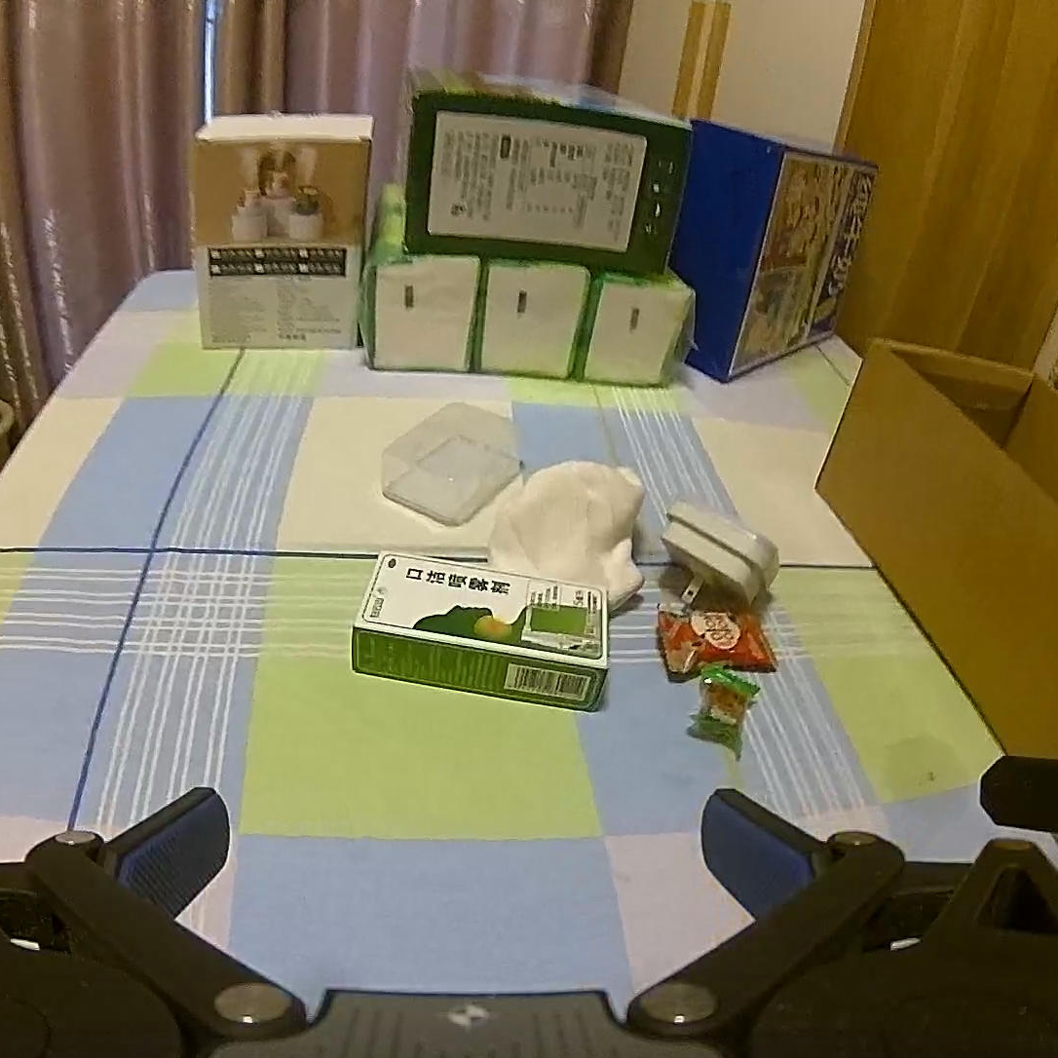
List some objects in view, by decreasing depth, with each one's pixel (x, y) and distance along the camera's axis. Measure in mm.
1. green and white box: [637, 330]; 536 mm
2. green and white box: [530, 321]; 527 mm
3. green and white box: [418, 312]; 513 mm
4. blue box: [768, 231]; 499 mm
5. brown and white box: [280, 202]; 467 mm
6. dark green box: [591, 177]; 449 mm
7. clear plastic container: [452, 464]; 432 mm
8. white cloth: [574, 522]; 375 mm
9. red snack packet: [717, 632]; 360 mm
10. green packet: [727, 693]; 335 mm
11. green and white box: [447, 623]; 327 mm

